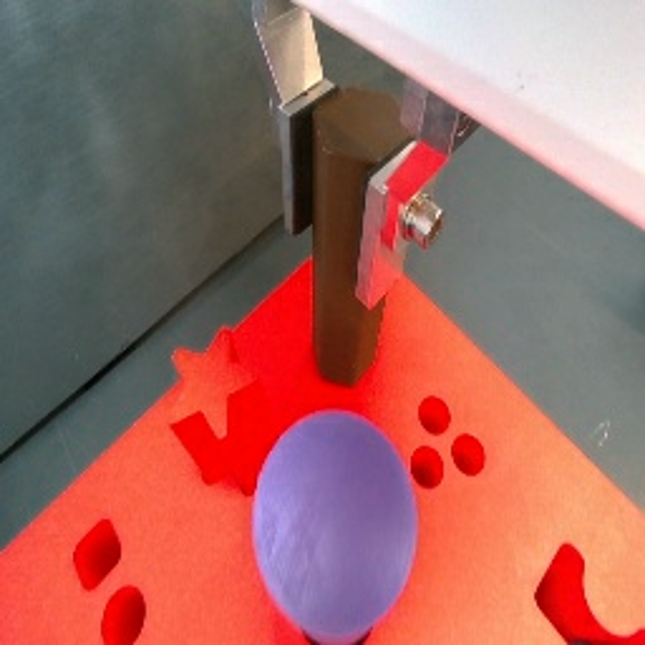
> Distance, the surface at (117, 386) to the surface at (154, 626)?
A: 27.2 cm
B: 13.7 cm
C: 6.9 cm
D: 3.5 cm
B
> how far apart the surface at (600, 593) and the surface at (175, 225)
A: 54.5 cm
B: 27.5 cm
B
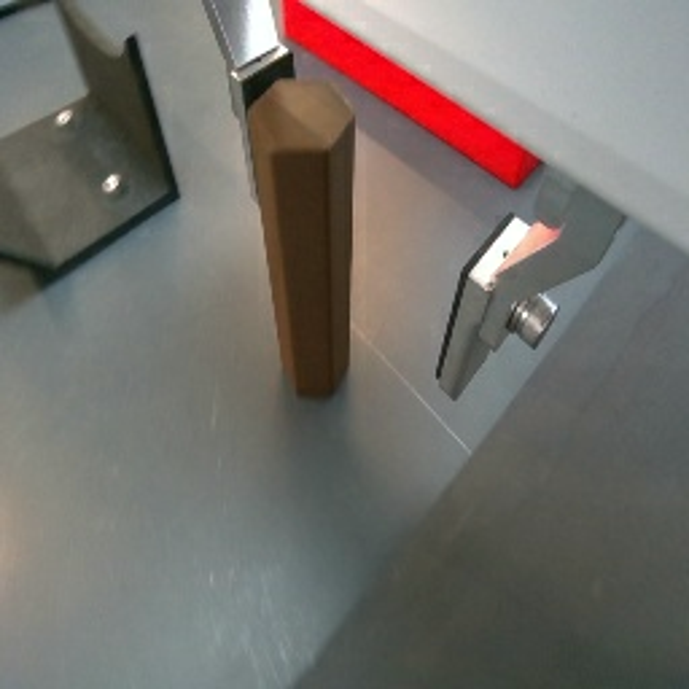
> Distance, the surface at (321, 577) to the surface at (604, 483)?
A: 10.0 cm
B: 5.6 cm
A
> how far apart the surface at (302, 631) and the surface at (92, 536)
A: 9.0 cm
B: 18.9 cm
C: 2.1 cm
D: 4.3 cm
A
